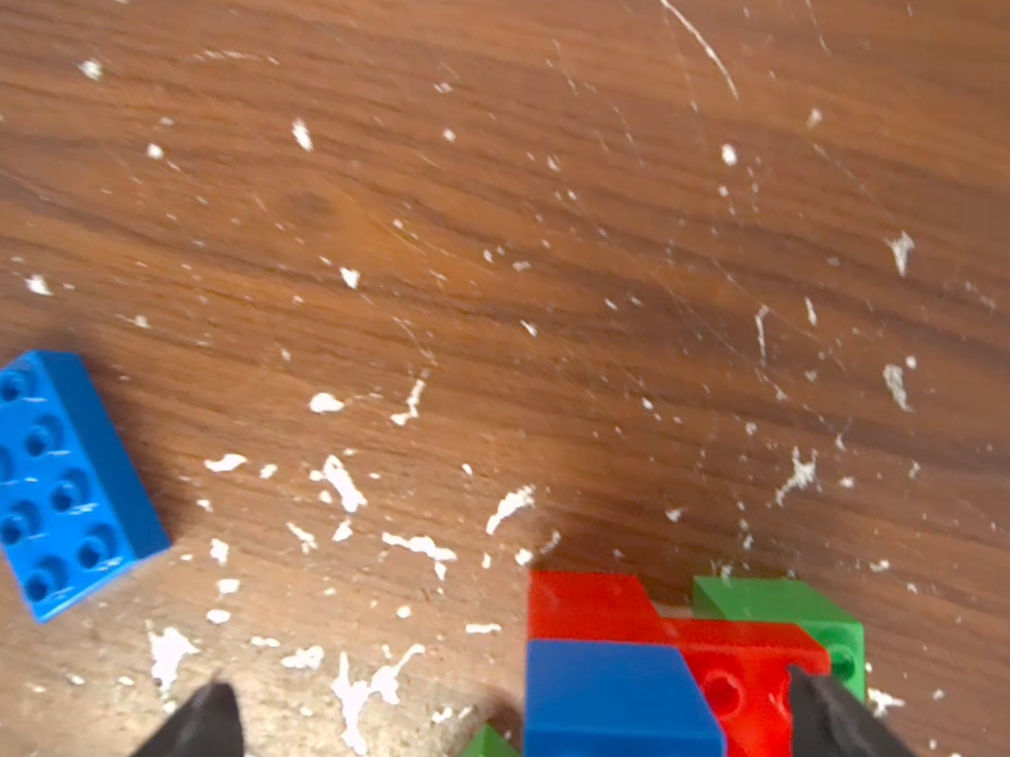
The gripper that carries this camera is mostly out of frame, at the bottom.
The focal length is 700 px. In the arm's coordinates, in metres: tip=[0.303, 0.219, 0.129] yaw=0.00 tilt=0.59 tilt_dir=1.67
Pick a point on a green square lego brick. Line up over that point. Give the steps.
Green square lego brick: pixel (727, 598)
Going straight down, the gripper lands at: (524, 573)
Error right in the image ≈ 0.053 m
Error up in the image ≈ -0.003 m
Image right, in the arm's axes = (cos(yaw), sin(yaw)) = (cos(0.00), sin(0.00)) = (1.000, 0.000)
Image up, in the arm's axes = (-sin(yaw), cos(yaw)) = (0.000, 1.000)
Move = error right × image right + error up × image up = 0.053 × (1.000, 0.000) + (-0.003) × (0.000, 1.000) = (0.053, -0.003) m
New position = tip + move = (0.303, 0.219) + (0.053, -0.003) = (0.356, 0.216) m
Distance to move = √(0.053² + (-0.003)²) = 0.053 m
Lined up before the move (within 0.02 m)? 0.053 ≥ 0.02, so no
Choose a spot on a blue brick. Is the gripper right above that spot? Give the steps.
Blue brick: pixel (77, 529)
Going straight down, the gripper lands at: (524, 573)
Error right in the image ≈ -0.123 m
Error up in the image ≈ 0.012 m
Image right, in the arm's axes = (cos(yaw), sin(yaw)) = (cos(0.00), sin(0.00)) = (1.000, 0.000)
Image up, in the arm's axes = (-sin(yaw), cos(yaw)) = (0.000, 1.000)
Move = error right × image right + error up × image up = -0.123 × (1.000, 0.000) + 0.012 × (0.000, 1.000) = (-0.123, 0.012) m
New position = tip + move = (0.303, 0.219) + (-0.123, 0.012) = (0.180, 0.231) m
Distance to move = √((-0.123)² + 0.012²) = 0.124 m
Lined up (within 0.02 m)? 0.124 ≥ 0.02, so no
